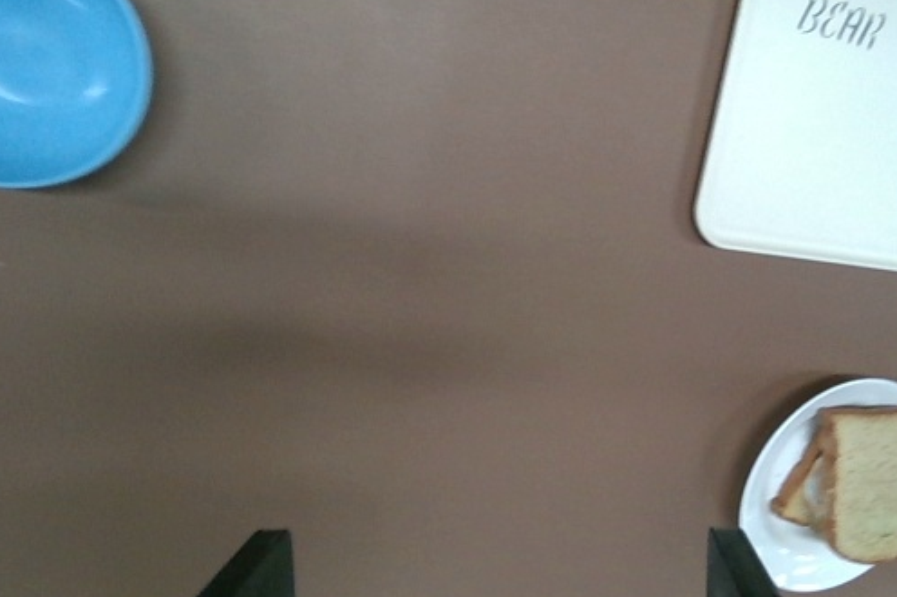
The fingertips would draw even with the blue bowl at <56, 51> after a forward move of 0.236 m.
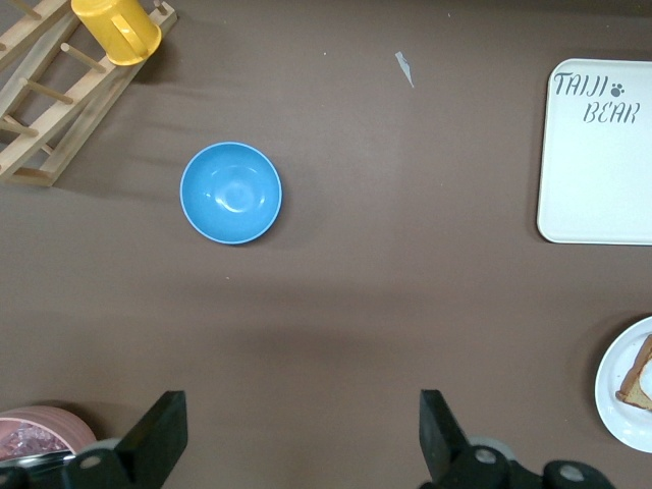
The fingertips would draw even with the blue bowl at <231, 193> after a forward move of 0.406 m.
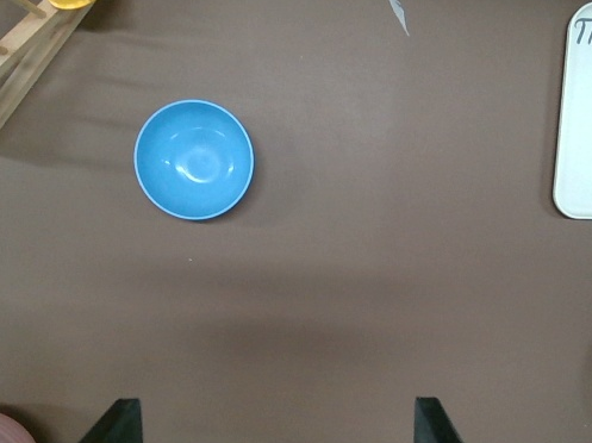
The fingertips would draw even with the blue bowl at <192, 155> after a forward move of 0.403 m.
